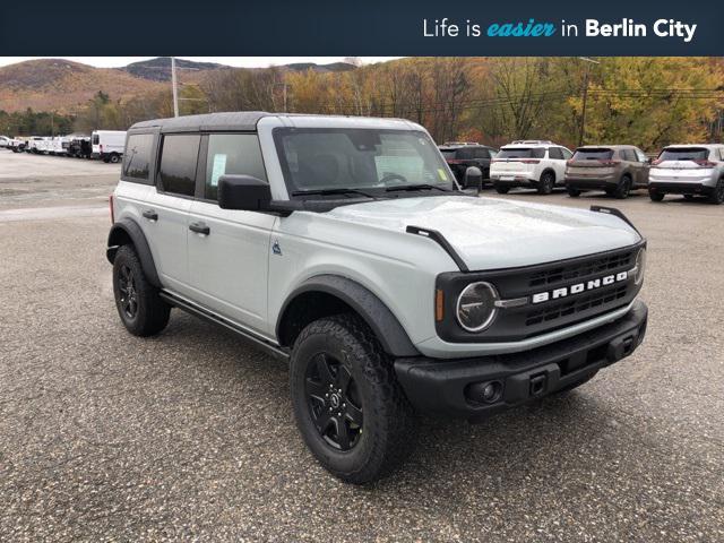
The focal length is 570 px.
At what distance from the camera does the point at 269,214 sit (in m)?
3.32

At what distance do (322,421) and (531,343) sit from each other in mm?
1150

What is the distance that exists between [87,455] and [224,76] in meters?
74.7

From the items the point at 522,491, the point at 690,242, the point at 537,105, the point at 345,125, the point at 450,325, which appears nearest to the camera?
the point at 450,325

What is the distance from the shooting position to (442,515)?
263cm

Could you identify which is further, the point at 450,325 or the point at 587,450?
the point at 587,450

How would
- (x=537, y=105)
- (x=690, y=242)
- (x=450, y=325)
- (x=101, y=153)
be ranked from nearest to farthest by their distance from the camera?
(x=450, y=325), (x=690, y=242), (x=101, y=153), (x=537, y=105)

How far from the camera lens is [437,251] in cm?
243

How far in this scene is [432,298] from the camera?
93.4 inches

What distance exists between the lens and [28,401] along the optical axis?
379cm

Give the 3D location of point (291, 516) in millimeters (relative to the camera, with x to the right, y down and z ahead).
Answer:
(-325, 1125, 2615)

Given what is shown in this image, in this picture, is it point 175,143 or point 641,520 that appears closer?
point 641,520

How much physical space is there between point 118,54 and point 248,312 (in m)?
22.0

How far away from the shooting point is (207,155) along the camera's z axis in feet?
13.1

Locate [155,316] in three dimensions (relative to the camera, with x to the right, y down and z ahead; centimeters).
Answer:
(-175, 38, 482)

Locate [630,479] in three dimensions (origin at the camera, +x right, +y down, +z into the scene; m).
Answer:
(1.38, 1.06, 2.91)

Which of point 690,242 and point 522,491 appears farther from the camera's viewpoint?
point 690,242

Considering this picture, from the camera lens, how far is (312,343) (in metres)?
2.88

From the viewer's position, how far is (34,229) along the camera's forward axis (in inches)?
461

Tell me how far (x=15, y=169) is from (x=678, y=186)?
119 ft

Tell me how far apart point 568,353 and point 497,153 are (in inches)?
784

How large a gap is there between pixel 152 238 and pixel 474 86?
6593cm

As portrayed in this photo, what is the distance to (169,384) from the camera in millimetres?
4055
